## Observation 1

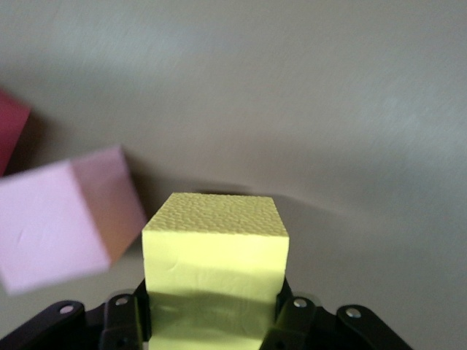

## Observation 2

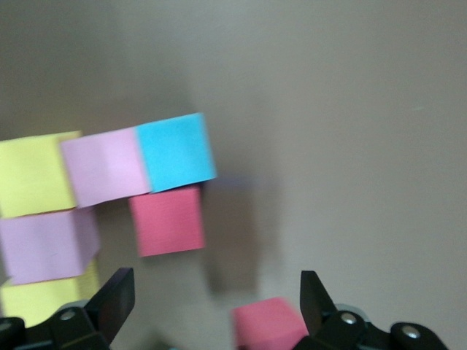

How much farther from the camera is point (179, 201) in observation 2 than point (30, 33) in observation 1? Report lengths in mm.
82 mm

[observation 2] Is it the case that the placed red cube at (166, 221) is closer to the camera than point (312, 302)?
nope

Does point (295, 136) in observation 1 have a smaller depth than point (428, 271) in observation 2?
yep

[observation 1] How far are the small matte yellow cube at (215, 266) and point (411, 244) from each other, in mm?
159 mm

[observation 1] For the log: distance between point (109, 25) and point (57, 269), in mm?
148 mm

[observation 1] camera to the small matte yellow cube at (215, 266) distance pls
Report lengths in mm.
113 mm

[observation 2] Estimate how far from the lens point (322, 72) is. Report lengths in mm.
317 mm

